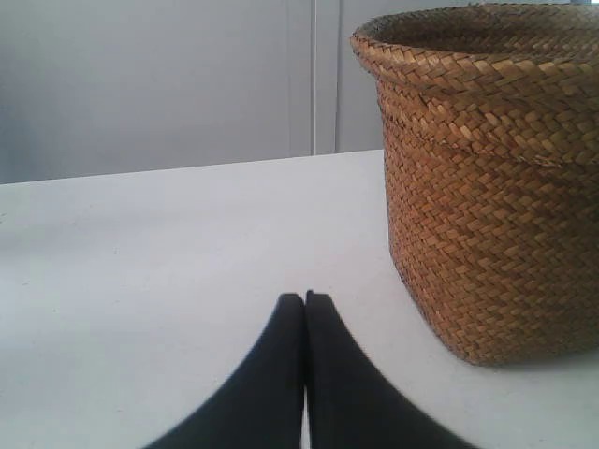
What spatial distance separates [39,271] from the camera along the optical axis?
1.527 ft

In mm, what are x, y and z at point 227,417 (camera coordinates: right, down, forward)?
(-10, 31, 67)

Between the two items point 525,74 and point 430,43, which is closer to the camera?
point 525,74

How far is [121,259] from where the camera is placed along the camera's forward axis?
48.5 centimetres

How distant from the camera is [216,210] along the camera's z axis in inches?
23.40

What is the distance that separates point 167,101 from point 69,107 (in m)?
0.20

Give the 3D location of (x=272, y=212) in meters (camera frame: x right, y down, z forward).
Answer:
(-0.032, 0.012, 0.583)

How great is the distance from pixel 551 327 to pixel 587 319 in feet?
0.08

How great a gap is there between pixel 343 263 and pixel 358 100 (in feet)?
2.34

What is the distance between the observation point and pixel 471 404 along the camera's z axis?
31.4cm

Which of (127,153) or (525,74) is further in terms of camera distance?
(127,153)

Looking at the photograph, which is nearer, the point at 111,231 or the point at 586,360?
the point at 586,360

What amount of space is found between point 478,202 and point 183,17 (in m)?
0.84

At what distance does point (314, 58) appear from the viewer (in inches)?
41.08

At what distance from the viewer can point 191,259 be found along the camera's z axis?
1.589 ft

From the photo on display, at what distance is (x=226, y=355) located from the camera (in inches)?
14.09

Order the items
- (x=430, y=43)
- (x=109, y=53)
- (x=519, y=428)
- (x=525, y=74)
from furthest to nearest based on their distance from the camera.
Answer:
(x=109, y=53) > (x=430, y=43) > (x=519, y=428) > (x=525, y=74)

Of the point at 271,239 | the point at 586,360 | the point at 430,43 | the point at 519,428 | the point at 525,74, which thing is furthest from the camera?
the point at 271,239

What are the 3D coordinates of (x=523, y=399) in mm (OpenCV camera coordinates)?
(154, 134, 317)

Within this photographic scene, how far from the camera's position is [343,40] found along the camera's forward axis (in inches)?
40.88

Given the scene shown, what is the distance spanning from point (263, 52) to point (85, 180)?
50.0 centimetres

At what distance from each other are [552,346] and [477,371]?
0.05m

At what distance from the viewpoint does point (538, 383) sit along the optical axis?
32.9 cm
